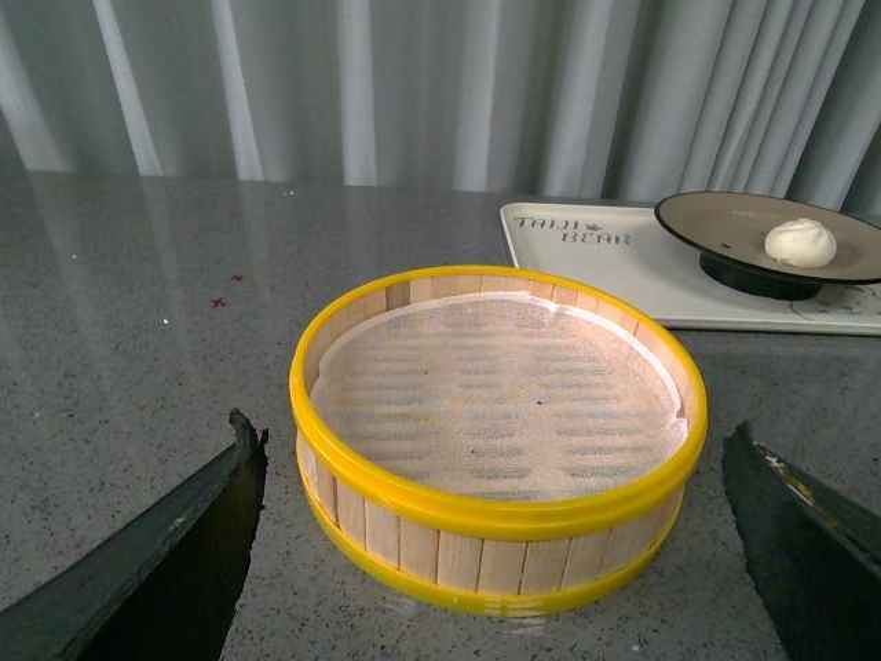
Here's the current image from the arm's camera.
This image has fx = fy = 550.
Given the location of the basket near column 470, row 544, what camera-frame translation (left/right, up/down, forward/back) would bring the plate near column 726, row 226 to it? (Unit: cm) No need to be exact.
29 cm to the left, 20 cm down and 37 cm back
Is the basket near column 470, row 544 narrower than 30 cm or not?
yes
